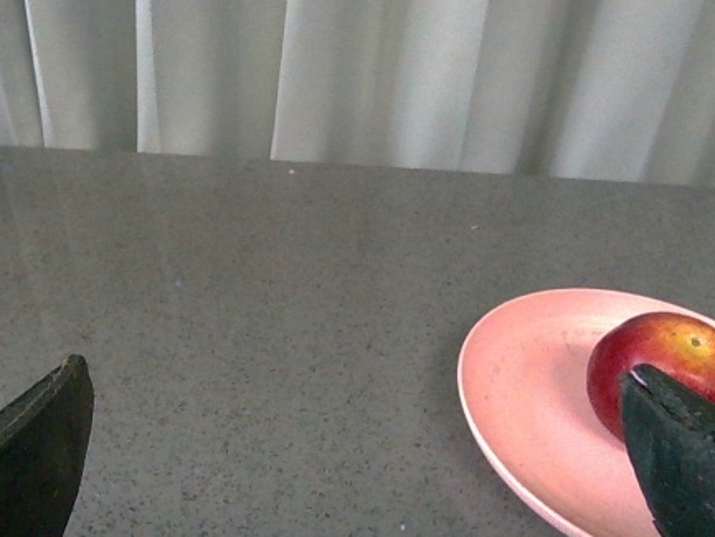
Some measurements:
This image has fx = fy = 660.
(1) Give the depth of the apple located at <662, 354> relative to the camera. [inches] Round it. Don't use digits.
Solution: Fourteen inches
(2) Lateral offset, tool tip to the apple located at <662, 354> (inches)? Round it. Don't use digits.
Solution: Right: eight inches
